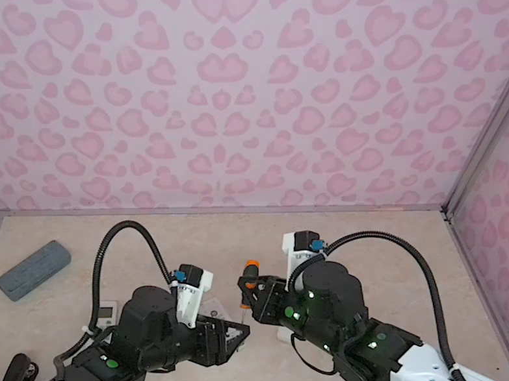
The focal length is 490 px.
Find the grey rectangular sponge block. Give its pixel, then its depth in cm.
(25, 276), 106.9 cm
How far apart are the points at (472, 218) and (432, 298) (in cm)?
72.1
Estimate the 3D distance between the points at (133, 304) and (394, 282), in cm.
70.7
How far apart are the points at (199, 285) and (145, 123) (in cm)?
49.5
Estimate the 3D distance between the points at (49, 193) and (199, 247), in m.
0.40
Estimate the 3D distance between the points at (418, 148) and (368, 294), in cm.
37.0
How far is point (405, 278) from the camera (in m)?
1.10
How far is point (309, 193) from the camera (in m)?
1.23
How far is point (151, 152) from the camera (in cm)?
112.9
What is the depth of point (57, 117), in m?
1.06
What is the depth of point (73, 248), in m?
1.15
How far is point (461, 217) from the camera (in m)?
1.26
